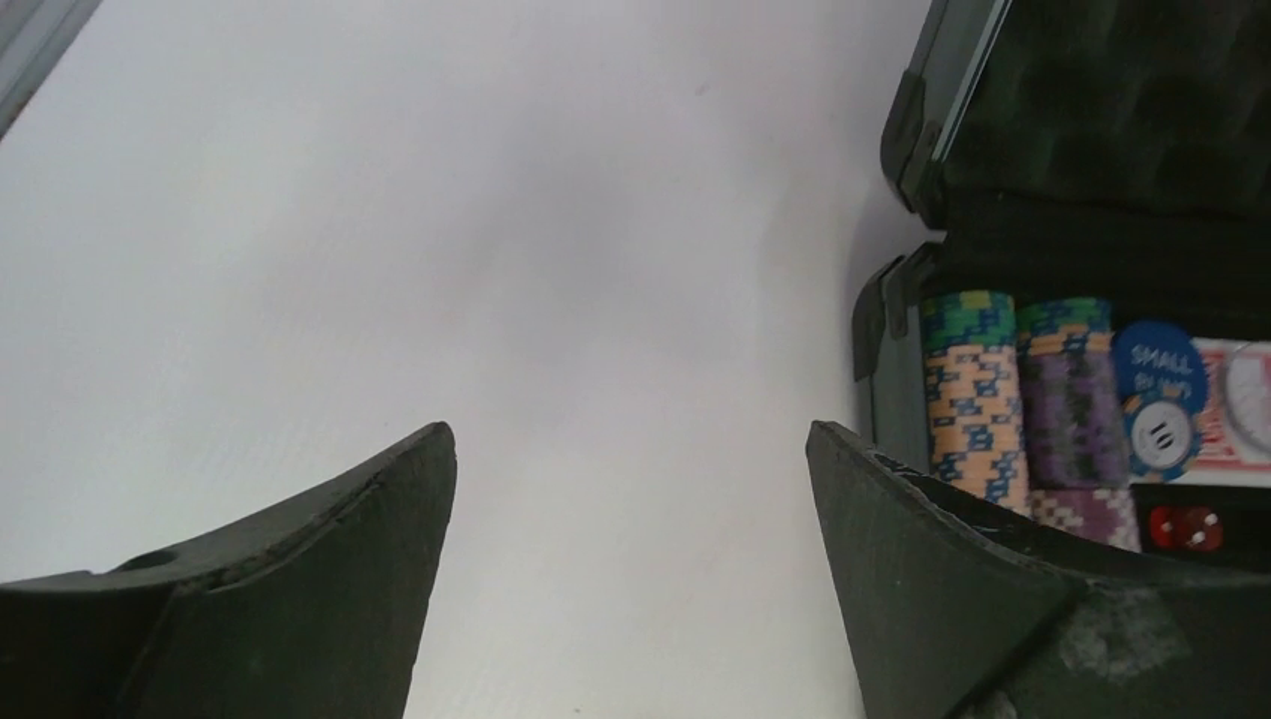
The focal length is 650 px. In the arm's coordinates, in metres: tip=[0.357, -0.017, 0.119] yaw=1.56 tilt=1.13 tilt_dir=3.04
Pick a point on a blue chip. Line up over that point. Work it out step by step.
Blue chip: at (1157, 360)
Spot straight below the gripper: (582, 472)
Error right in the picture ≈ 0.244 m
Error up in the picture ≈ 0.047 m
Picture right, in the arm's axes = (cos(yaw), sin(yaw)) = (cos(1.56), sin(1.56)) = (0.011, 1.000)
Picture up, in the arm's axes = (-sin(yaw), cos(yaw)) = (-1.000, 0.011)
Move = error right × picture right + error up × picture up = 0.244 × (0.011, 1.000) + 0.047 × (-1.000, 0.011) = (-0.044, 0.245) m
Goal = tip + move = (0.357, -0.017) + (-0.044, 0.245) = (0.313, 0.228) m
Length of the move = √((-0.044)² + 0.245²) = 0.249 m
Lined up to begin with (within 0.02 m)? 0.249 ≥ 0.02, so no
